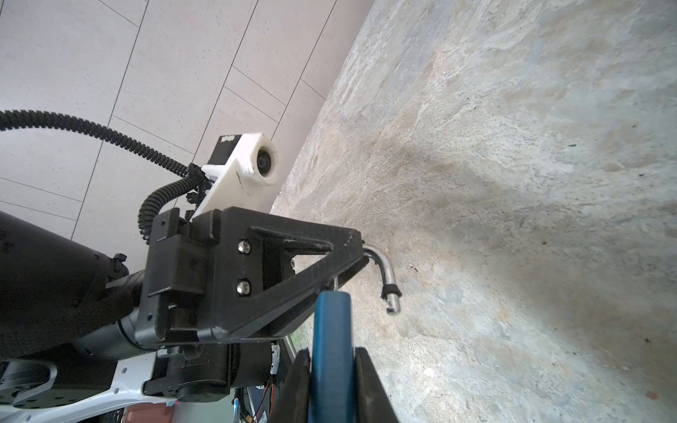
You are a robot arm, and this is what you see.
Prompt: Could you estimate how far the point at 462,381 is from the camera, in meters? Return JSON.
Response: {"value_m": 0.18}

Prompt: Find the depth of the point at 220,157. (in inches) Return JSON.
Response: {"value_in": 7}

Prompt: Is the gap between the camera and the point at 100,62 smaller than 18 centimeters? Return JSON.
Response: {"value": false}

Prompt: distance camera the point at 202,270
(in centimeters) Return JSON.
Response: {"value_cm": 12}

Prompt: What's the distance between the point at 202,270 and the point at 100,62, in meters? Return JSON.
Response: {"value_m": 0.46}

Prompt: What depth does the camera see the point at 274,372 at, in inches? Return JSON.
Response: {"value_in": 13}

